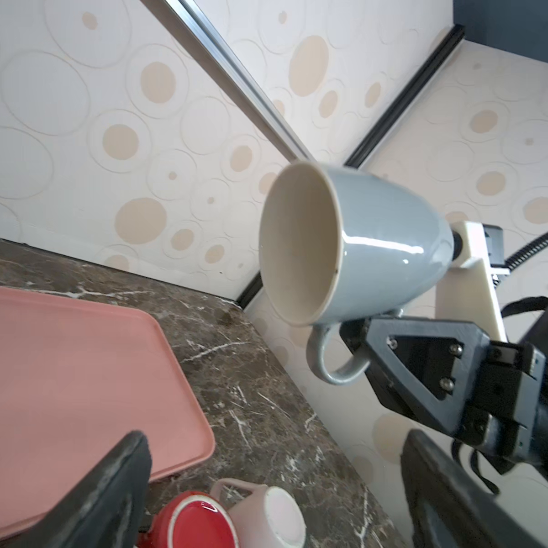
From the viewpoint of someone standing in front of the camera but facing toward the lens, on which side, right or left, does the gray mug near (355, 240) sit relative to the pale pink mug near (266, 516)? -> Left
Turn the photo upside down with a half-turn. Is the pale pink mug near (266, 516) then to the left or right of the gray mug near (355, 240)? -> Right
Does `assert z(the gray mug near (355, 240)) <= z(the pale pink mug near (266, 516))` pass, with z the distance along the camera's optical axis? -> Yes
